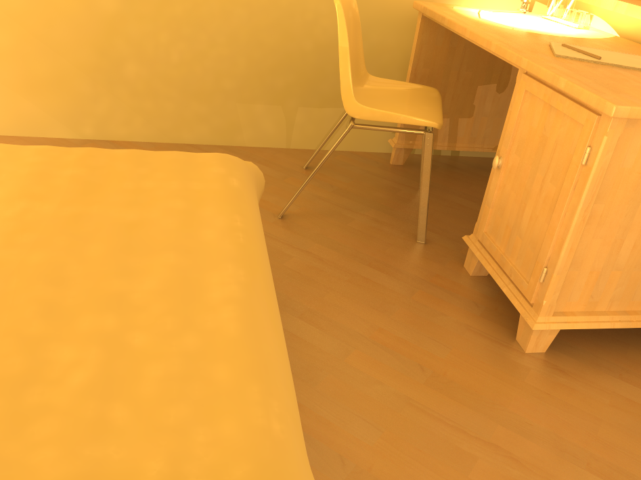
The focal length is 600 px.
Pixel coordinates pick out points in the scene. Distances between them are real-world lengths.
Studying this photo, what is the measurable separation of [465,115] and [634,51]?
2.71 feet

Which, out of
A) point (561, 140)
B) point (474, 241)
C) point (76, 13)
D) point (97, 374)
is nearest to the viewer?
point (97, 374)

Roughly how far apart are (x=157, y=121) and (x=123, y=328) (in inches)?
74.9

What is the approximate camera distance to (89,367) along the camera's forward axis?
838 millimetres

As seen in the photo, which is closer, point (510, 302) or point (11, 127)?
point (510, 302)

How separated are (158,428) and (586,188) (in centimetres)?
114

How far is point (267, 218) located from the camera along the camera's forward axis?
7.21 feet

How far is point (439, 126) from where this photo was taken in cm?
199

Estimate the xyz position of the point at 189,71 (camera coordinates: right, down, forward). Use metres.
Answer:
(-0.56, -0.73, 2.57)

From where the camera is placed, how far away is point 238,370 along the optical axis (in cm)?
87

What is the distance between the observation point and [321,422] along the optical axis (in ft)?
4.50

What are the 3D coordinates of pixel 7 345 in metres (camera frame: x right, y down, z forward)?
(-0.45, 0.15, 0.86)

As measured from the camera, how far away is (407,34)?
2662 mm

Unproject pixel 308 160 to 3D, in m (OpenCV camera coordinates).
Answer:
(-0.05, -0.35, 2.62)

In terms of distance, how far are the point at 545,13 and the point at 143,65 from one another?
66.8 inches

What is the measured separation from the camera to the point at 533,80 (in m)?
1.64

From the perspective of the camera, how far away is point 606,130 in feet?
4.50

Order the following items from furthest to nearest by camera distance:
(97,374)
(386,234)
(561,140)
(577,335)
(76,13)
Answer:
(76,13) → (386,234) → (577,335) → (561,140) → (97,374)

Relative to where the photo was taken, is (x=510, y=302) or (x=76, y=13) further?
(x=76, y=13)

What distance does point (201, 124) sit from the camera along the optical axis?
8.85ft

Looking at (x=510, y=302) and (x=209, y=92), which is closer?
(x=510, y=302)

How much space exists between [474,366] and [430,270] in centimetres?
47

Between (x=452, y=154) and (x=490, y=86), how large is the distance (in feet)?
1.41
